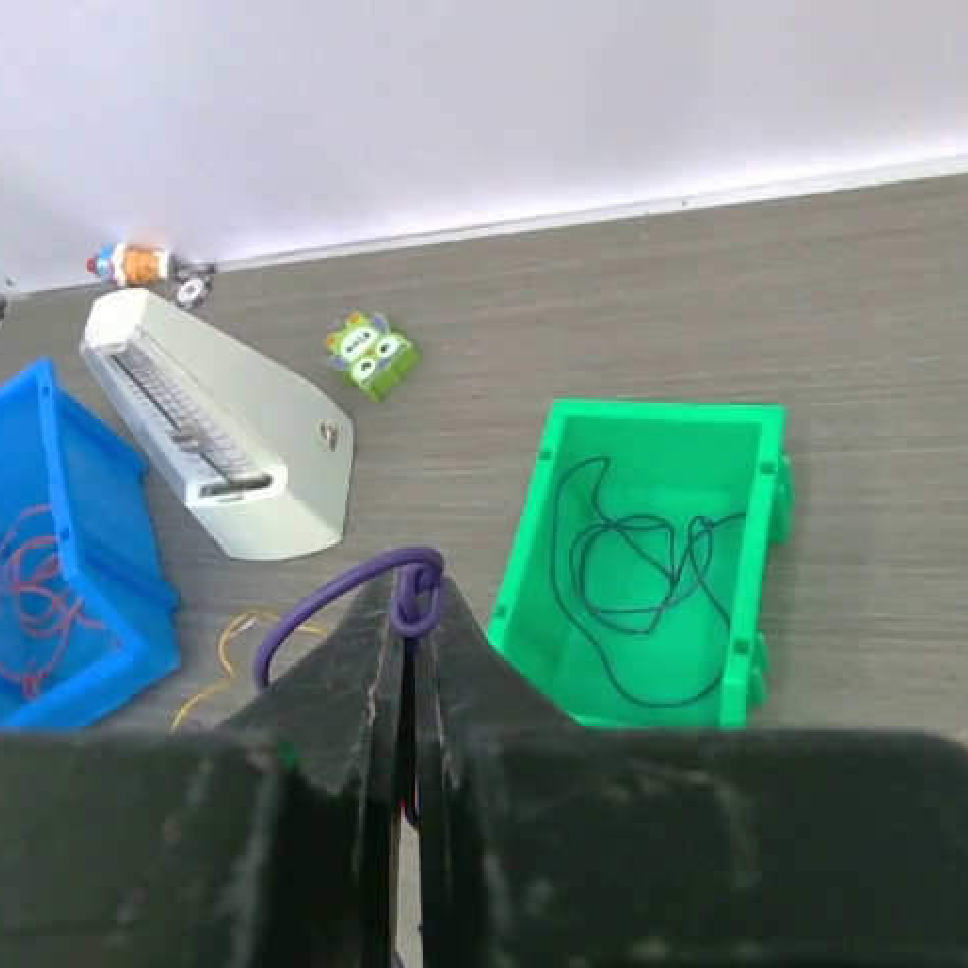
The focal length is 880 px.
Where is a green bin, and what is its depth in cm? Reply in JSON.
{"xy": [670, 416], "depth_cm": 44.2}
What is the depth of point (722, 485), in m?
0.48
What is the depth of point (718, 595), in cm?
46.6
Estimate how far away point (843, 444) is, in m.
0.48
